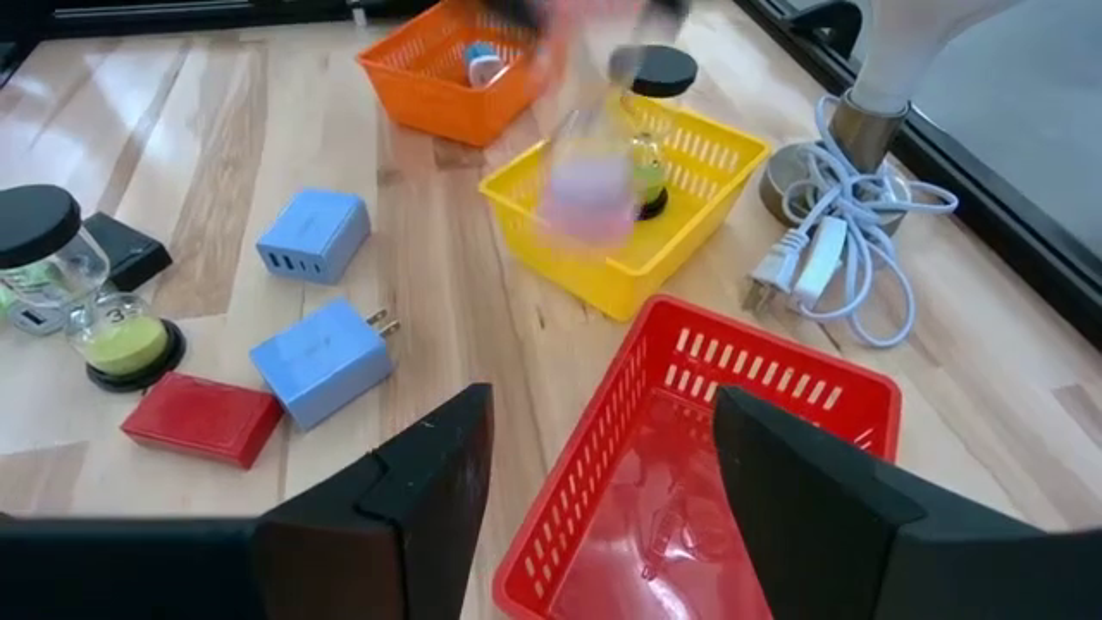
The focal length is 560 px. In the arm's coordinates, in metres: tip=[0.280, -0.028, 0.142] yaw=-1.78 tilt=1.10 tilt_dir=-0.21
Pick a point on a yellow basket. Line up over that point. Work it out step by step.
Yellow basket: at (713, 155)
Going straight down, the gripper lands at: (571, 618)
Error right in the image ≈ 0.094 m
Error up in the image ≈ 0.259 m
Image right, in the arm's axes = (cos(yaw), sin(yaw)) = (cos(-1.78), sin(-1.78)) = (-0.208, -0.978)
Image up, in the arm's axes = (-sin(yaw), cos(yaw)) = (0.978, -0.208)
Move = error right * image right + error up * image up = 0.094 * (-0.208, -0.978) + 0.259 * (0.978, -0.208) = (0.234, -0.146) m
Goal = tip + move = (0.280, -0.028) + (0.234, -0.146) = (0.514, -0.174) m
Length of the move = sqrt(0.234^2 + (-0.146)^2) = 0.276 m
Lined up already (within 0.02 m)? 0.276 >= 0.02, so no
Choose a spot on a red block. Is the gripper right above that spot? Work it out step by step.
Red block: at (204, 419)
Going straight down, the gripper lands at: (571, 618)
Error right in the image ≈ -0.174 m
Error up in the image ≈ 0.078 m
Image right, in the arm's axes = (cos(yaw), sin(yaw)) = (cos(-1.78), sin(-1.78)) = (-0.208, -0.978)
Image up, in the arm's axes = (-sin(yaw), cos(yaw)) = (0.978, -0.208)
Move = error right * image right + error up * image up = -0.174 * (-0.208, -0.978) + 0.078 * (0.978, -0.208) = (0.112, 0.154) m
Goal = tip + move = (0.280, -0.028) + (0.112, 0.154) = (0.392, 0.126) m
Length of the move = sqrt(0.112^2 + 0.154^2) = 0.190 m
Lined up (within 0.02 m)? 0.190 >= 0.02, so no
